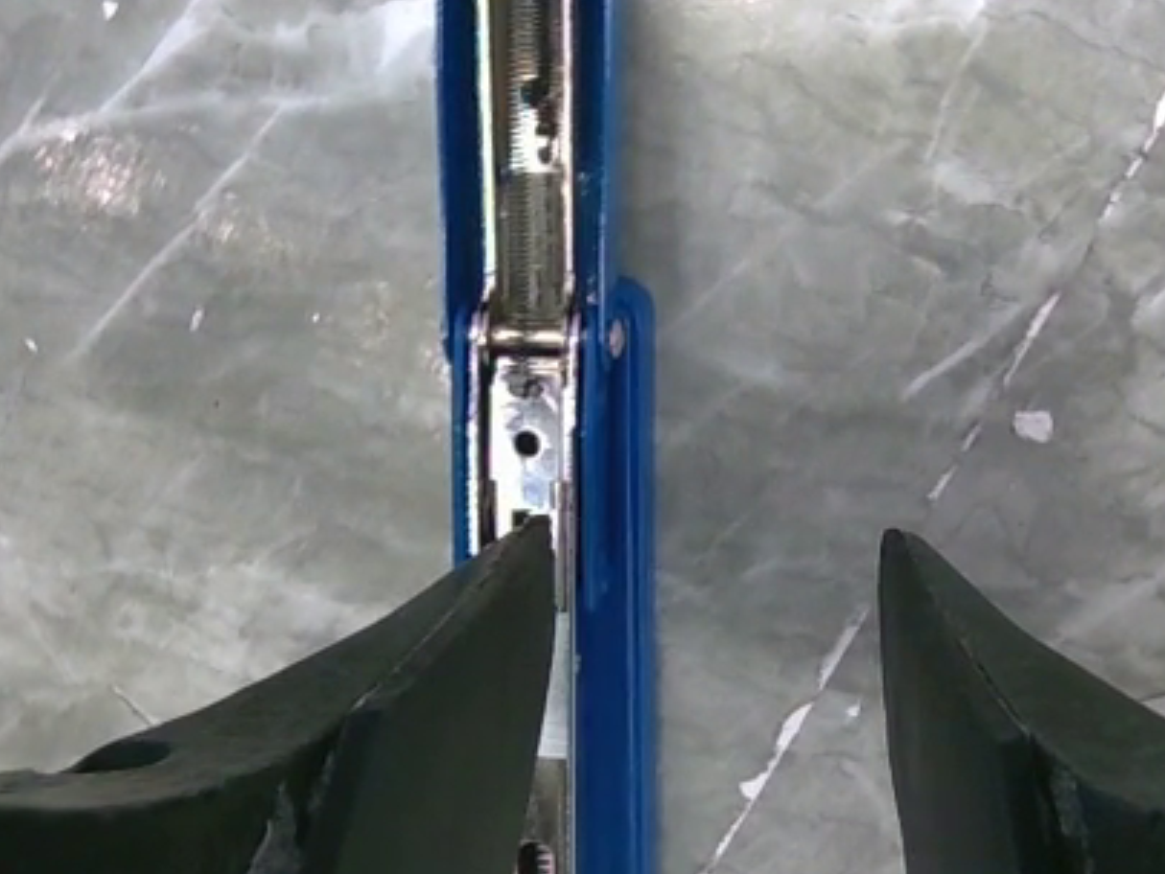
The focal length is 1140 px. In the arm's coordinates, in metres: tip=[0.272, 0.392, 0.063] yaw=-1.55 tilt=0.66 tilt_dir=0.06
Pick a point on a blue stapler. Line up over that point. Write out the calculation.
Blue stapler: at (547, 329)
Spot straight below the gripper: (730, 464)
Error right in the image ≈ -0.025 m
Error up in the image ≈ 0.028 m
Image right, in the arm's axes = (cos(yaw), sin(yaw)) = (cos(-1.55), sin(-1.55)) = (0.021, -1.000)
Image up, in the arm's axes = (-sin(yaw), cos(yaw)) = (1.000, 0.021)
Move = error right · image right + error up · image up = -0.025 · (0.021, -1.000) + 0.028 · (1.000, 0.021) = (0.027, 0.026) m
Goal = tip + move = (0.272, 0.392) + (0.027, 0.026) = (0.299, 0.418) m
Length of the move = √(0.027² + 0.026²) = 0.037 m
Lined up before moving (within 0.02 m)? 0.037 ≥ 0.02, so no
